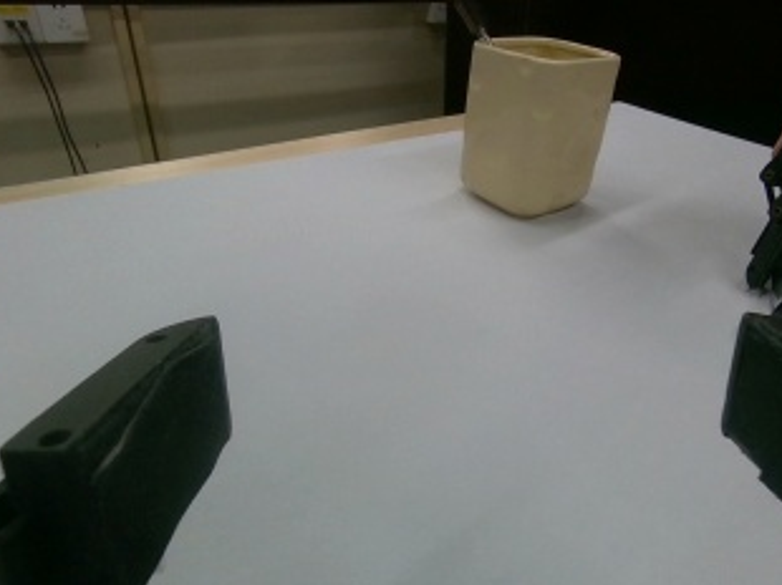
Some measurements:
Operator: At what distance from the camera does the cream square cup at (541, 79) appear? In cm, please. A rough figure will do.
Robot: 34cm
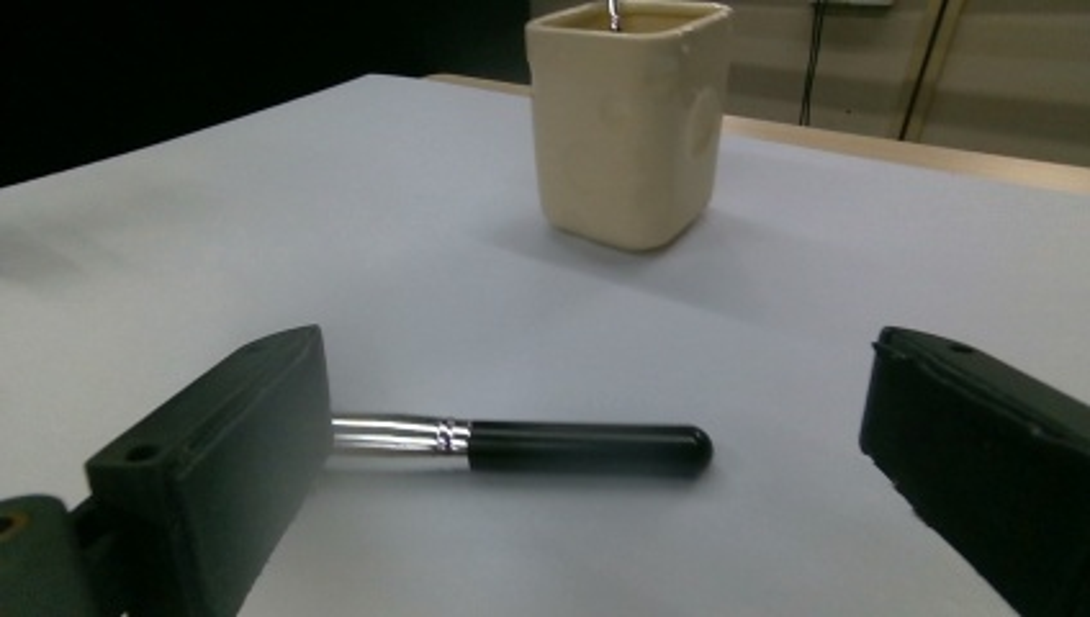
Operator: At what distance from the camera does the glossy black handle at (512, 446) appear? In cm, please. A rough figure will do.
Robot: 18cm
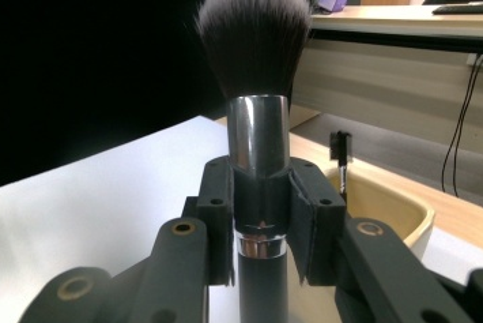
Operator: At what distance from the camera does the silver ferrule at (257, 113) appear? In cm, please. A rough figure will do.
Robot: 9cm
